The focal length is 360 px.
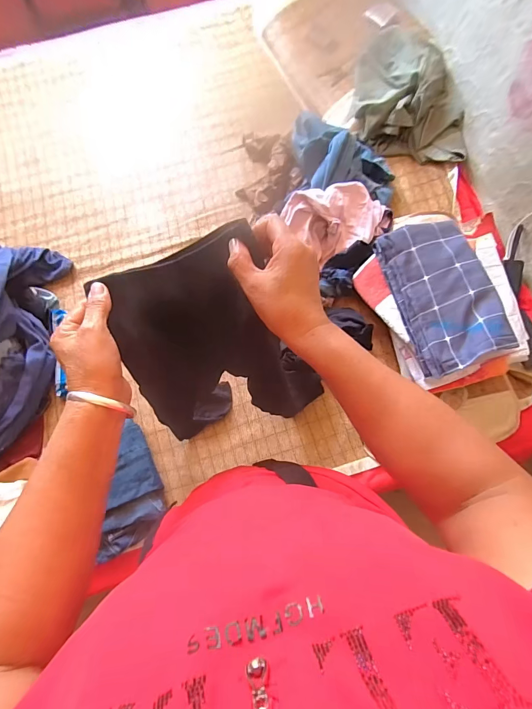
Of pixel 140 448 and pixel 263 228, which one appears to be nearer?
pixel 263 228

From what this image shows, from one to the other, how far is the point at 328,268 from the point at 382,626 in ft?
3.027

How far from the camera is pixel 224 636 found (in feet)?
0.549

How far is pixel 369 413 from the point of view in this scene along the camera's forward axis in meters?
0.330

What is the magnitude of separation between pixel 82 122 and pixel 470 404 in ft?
4.747

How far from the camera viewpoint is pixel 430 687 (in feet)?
0.436

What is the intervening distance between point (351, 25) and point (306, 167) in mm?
601

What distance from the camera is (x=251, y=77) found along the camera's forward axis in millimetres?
1378

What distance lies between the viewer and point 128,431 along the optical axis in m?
0.900

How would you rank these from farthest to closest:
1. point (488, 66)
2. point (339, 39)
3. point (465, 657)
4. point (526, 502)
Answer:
point (339, 39) > point (488, 66) > point (526, 502) > point (465, 657)

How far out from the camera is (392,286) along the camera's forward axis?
0.892 m

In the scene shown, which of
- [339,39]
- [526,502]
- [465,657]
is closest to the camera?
[465,657]

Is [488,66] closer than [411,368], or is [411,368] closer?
[411,368]

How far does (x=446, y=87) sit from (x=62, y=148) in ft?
3.837

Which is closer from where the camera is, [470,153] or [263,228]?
[263,228]

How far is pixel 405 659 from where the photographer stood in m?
0.144

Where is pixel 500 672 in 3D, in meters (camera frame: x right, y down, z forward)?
(0.091, 0.124, 0.129)

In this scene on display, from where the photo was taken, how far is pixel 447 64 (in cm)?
118.2

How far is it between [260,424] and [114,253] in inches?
26.48

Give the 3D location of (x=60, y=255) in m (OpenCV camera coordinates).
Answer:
(-0.601, -0.279, 1.096)

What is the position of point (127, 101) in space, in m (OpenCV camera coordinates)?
(-0.466, -0.831, 1.323)

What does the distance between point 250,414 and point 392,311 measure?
1.441 feet

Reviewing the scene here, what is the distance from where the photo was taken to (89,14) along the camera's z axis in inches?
72.04
